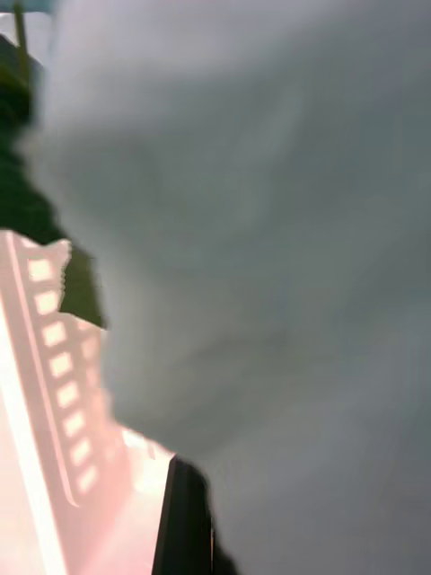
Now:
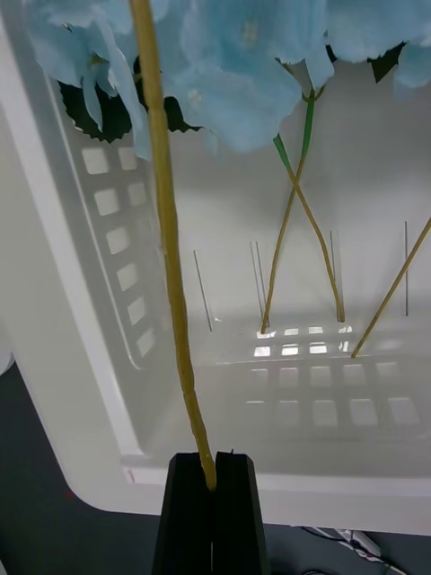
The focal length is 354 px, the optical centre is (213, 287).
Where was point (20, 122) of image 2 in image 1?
out of view
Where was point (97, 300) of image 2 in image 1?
[43, 452]
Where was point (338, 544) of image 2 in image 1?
out of view
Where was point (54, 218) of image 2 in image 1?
[12, 390]
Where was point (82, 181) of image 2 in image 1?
[39, 354]
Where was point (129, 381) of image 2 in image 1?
[67, 520]
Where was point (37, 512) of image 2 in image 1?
out of view
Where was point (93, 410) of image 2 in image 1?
hidden
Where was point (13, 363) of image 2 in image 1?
out of view
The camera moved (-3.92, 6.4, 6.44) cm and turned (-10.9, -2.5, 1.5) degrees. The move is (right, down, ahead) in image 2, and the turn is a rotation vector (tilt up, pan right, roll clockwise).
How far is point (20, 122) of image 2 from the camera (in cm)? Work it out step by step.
Match in image 1: out of view, so can't triangulate
Estimated depth ≈ 17.6 cm
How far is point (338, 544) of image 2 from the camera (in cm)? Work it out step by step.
Match in image 1: out of view, so can't triangulate
Estimated depth ≈ 39.7 cm
